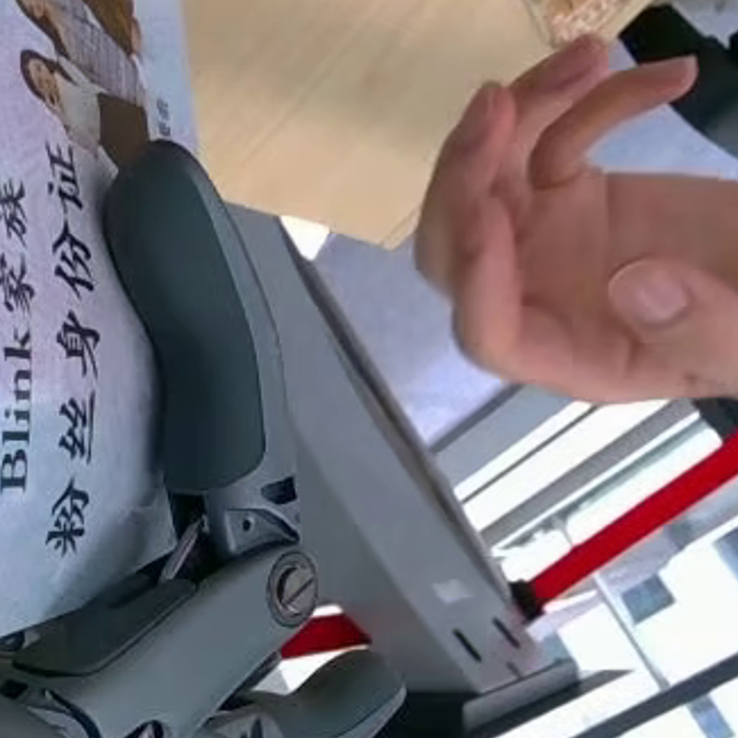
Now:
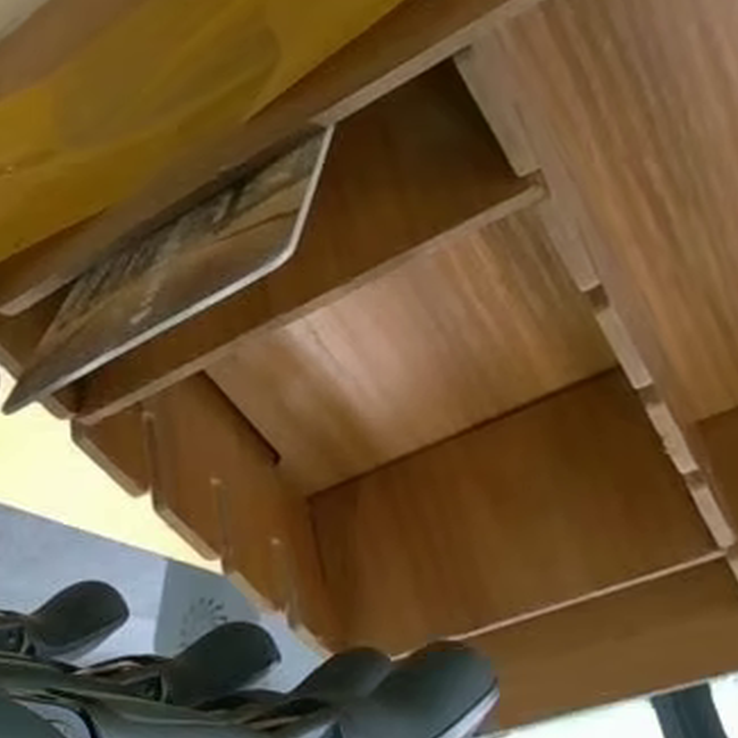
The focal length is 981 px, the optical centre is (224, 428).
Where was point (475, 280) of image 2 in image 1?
out of view
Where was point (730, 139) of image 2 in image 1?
out of view
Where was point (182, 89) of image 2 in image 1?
out of view
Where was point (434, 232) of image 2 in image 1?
out of view
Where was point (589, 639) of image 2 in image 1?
out of view
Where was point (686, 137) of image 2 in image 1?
out of view
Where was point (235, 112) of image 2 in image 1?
out of view
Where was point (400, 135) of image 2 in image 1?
out of view
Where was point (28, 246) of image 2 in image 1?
out of view
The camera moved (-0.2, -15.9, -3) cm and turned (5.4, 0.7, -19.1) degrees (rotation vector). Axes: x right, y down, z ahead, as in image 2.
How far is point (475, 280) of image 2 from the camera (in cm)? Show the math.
In image 1: out of view, so can't triangulate
Depth by eye ≈ 22.0 cm
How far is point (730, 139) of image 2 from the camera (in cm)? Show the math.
In image 1: out of view, so can't triangulate
Depth by eye ≈ 19.2 cm
